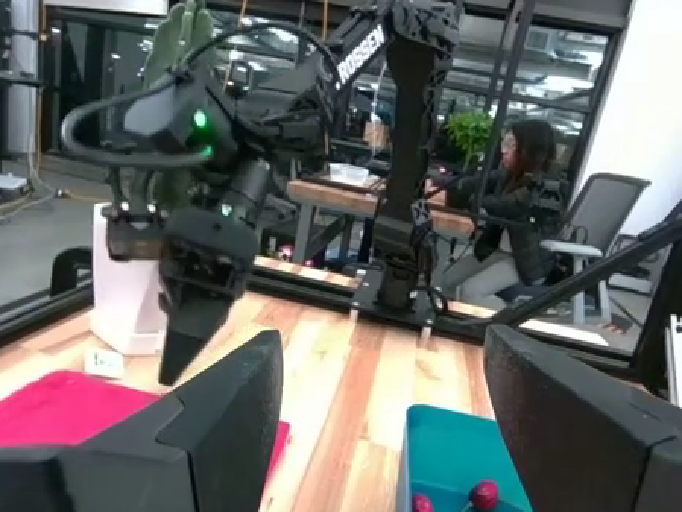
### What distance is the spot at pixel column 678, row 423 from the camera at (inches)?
2.5 inches

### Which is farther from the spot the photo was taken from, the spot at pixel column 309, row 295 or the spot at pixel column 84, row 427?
the spot at pixel column 309, row 295

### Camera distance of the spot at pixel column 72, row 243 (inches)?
124.9 inches

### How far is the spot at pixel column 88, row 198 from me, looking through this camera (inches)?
164.3 inches

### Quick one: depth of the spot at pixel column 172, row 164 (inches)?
14.4 inches

